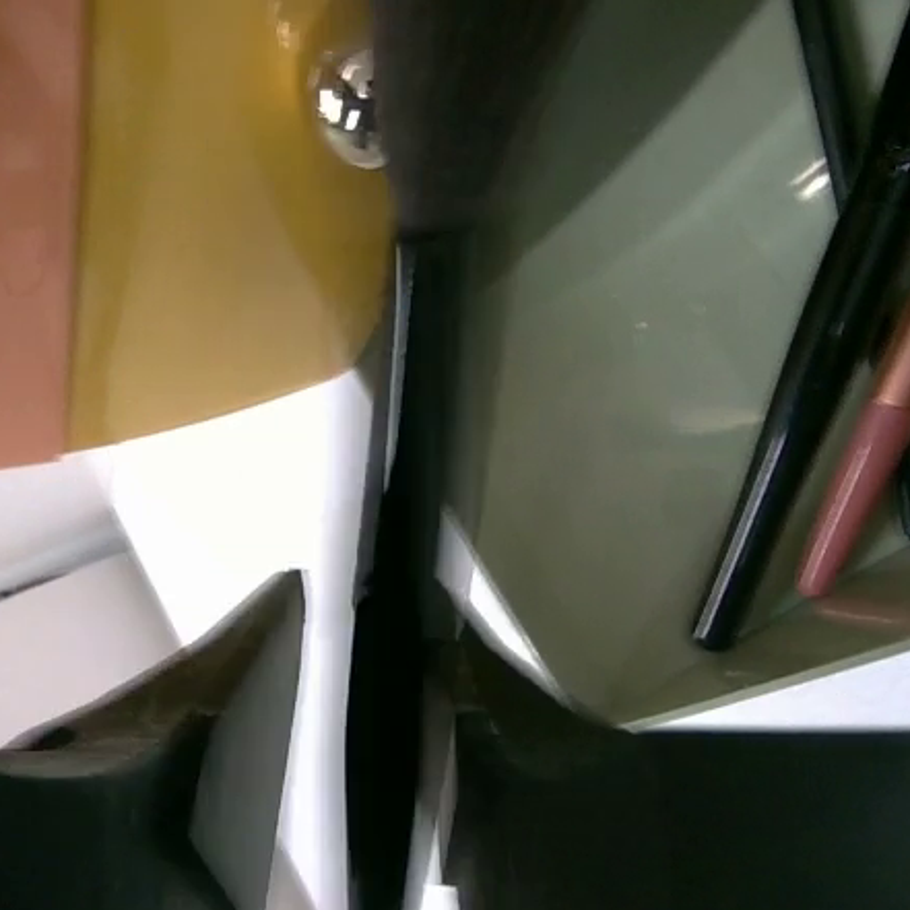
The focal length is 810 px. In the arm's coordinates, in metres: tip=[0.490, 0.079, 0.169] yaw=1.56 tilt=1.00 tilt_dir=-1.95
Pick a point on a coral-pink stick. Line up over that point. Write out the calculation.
Coral-pink stick: pixel (894, 413)
Where the gripper would land: (722, 439)
Error right in the picture ≈ 0.034 m
Error up in the picture ≈ 0.019 m
Picture right, in the arm's axes = (cos(yaw), sin(yaw)) = (cos(1.56), sin(1.56)) = (0.011, 1.000)
Picture up, in the arm's axes = (-sin(yaw), cos(yaw)) = (-1.000, 0.011)
Move = error right · picture right + error up · picture up = 0.034 · (0.011, 1.000) + 0.019 · (-1.000, 0.011) = (-0.019, 0.034) m
Goal = tip + move = (0.490, 0.079) + (-0.019, 0.034) = (0.471, 0.113) m
Distance to move = √((-0.019)² + 0.034²) = 0.039 m
Lined up before the move (within 0.02 m)? 0.039 ≥ 0.02, so no
